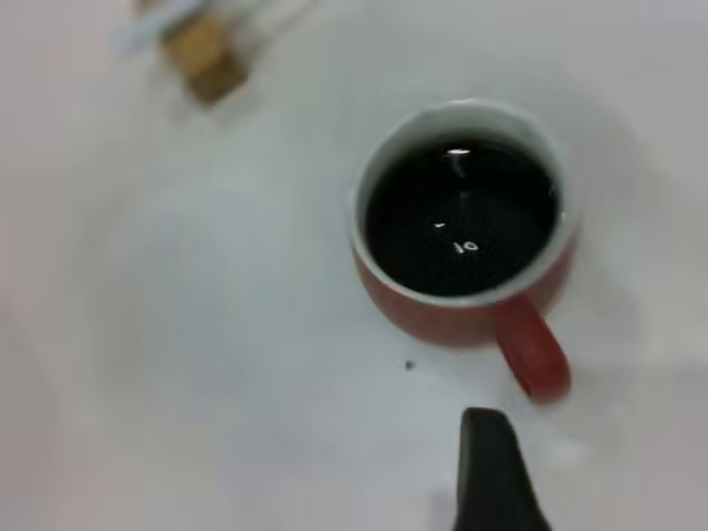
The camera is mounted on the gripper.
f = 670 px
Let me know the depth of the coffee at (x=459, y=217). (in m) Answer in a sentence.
The coffee at (x=459, y=217) sits about 0.325 meters away.
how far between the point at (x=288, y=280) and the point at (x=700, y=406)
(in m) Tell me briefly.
About 0.198 meters, straight-line.
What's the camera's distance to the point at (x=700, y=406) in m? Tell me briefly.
Estimated at 0.302 meters.
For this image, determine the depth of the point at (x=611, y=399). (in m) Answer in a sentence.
The depth is 0.307 meters.
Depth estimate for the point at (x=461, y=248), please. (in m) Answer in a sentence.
It's 0.322 meters away.
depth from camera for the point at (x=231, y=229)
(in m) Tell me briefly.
Close to 0.347 meters.
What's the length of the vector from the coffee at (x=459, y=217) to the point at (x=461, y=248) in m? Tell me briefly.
Around 0.015 meters, point to point.
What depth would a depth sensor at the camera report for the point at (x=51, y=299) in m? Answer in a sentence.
I'd say 0.352 meters.
